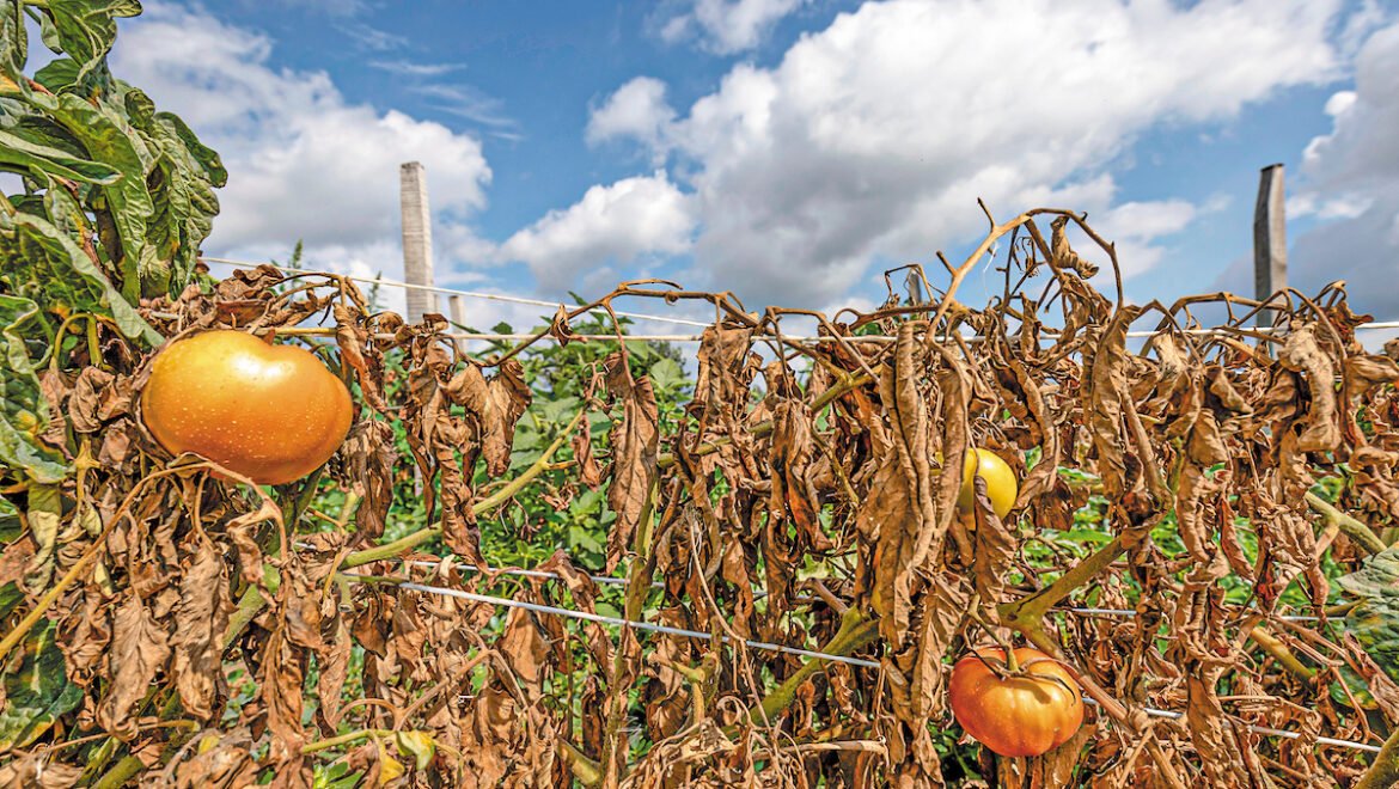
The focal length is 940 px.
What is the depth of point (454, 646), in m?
0.527
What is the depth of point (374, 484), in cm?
51.5
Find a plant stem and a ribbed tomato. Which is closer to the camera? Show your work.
Plant stem: at (411, 540), depth ≈ 52.8 cm
Ribbed tomato: at (245, 405), depth ≈ 44.8 cm
Comparison: 44.8 < 52.8
Closer to the camera: ribbed tomato
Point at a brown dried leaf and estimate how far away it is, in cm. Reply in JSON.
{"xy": [631, 453], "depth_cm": 47.7}
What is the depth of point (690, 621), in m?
0.527
